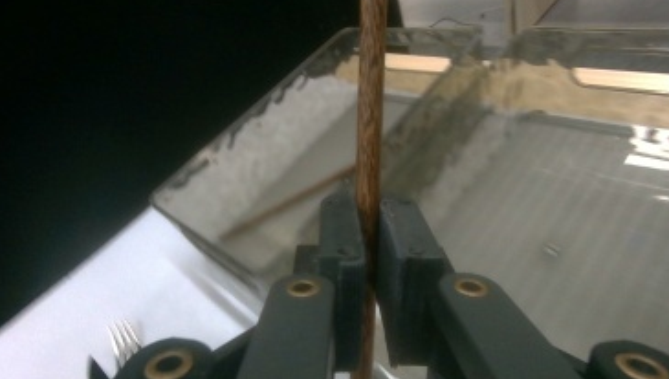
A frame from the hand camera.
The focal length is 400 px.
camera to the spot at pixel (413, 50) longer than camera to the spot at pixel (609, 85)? yes
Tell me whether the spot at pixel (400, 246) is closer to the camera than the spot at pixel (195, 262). yes
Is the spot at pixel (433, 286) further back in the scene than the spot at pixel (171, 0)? no
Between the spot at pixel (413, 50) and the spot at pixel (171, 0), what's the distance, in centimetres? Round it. about 78 cm
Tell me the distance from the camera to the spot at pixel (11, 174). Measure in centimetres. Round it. about 80 cm
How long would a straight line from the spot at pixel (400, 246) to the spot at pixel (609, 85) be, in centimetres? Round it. about 29 cm
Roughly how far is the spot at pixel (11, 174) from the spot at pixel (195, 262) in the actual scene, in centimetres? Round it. about 70 cm
